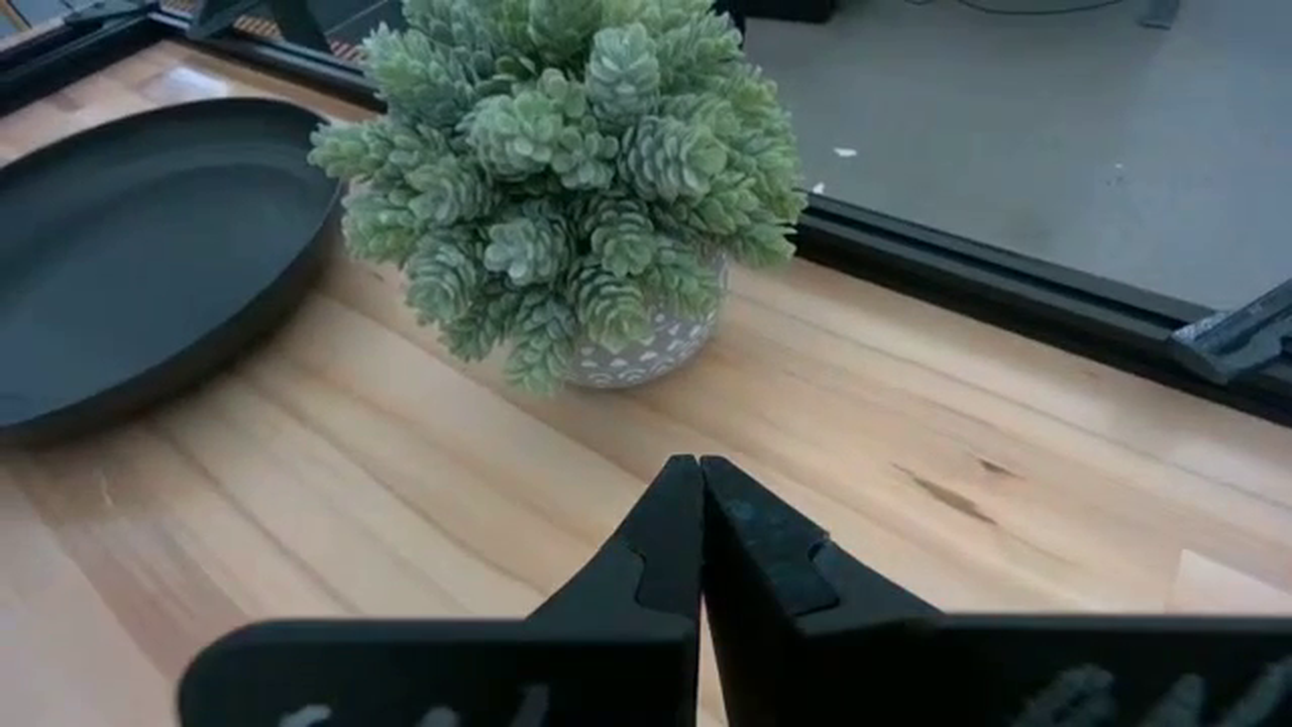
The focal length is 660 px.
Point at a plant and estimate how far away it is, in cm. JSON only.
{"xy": [572, 164], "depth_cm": 17.0}
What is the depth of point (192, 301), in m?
0.333
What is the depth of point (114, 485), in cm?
26.7
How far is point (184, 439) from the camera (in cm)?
27.7
